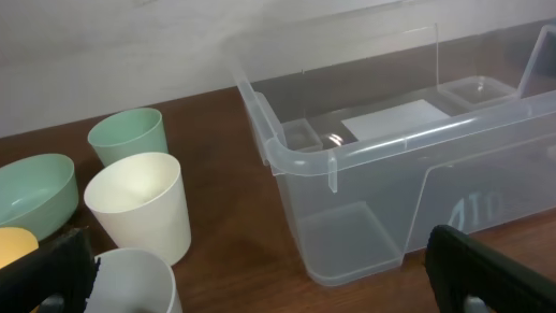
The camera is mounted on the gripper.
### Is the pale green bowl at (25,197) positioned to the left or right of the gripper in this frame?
left

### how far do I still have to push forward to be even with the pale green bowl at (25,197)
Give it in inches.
about 10.3 inches

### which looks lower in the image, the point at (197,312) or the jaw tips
the point at (197,312)

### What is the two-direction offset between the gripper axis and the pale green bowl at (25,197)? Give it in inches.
left: 11.3 inches, down: 7.6 inches

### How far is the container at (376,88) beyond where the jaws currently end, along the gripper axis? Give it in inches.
about 15.0 inches

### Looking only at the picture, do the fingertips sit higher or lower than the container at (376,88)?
lower

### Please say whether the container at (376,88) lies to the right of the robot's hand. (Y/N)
Y

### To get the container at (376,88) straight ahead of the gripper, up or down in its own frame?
down

